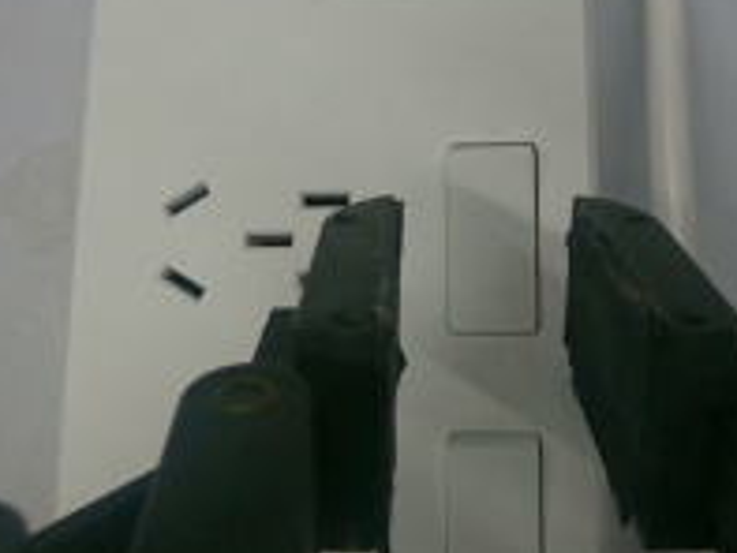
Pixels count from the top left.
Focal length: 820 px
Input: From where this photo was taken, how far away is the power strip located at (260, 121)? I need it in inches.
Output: 5.3 in
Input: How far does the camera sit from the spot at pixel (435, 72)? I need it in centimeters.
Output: 12.8 cm
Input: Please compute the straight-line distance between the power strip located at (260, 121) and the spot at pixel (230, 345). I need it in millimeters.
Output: 37 mm
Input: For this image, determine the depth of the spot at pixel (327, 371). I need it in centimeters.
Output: 7.4 cm
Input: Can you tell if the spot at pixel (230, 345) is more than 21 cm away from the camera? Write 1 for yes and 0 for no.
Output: 0
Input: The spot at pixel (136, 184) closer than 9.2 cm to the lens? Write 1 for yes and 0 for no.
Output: 0
